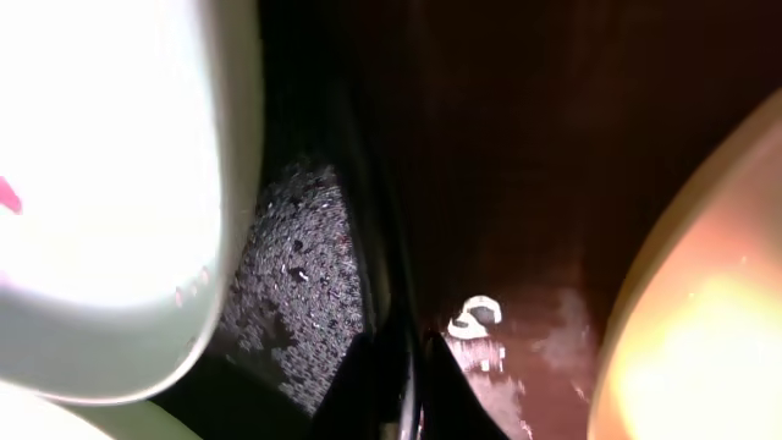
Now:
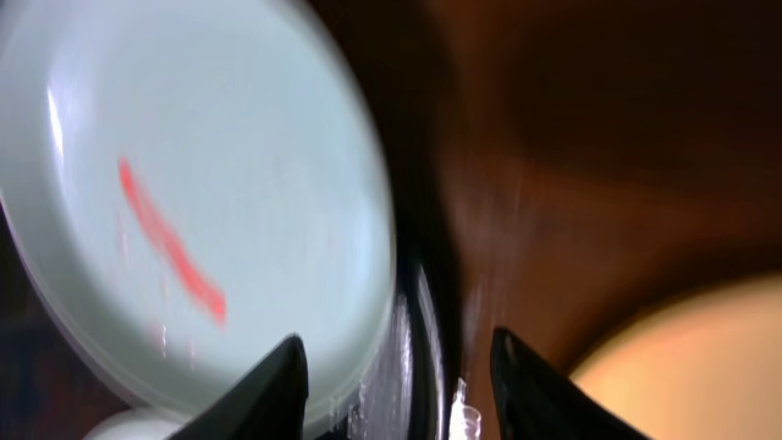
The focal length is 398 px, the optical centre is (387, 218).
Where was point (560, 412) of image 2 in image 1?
on the gripper
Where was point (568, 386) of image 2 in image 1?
on the gripper
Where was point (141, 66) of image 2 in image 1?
out of view
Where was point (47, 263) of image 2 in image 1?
out of view
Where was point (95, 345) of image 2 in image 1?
out of view
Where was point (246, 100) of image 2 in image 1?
out of view
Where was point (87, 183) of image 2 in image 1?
out of view
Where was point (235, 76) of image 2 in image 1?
out of view
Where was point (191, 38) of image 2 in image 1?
out of view
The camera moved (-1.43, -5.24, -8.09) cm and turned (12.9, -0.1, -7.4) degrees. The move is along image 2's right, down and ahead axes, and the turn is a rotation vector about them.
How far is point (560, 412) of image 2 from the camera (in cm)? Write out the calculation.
In image 1: it moves with the camera, so can't triangulate
Estimated depth ≈ 5.8 cm
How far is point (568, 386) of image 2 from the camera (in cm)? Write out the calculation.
In image 1: it moves with the camera, so can't triangulate
Estimated depth ≈ 6.5 cm
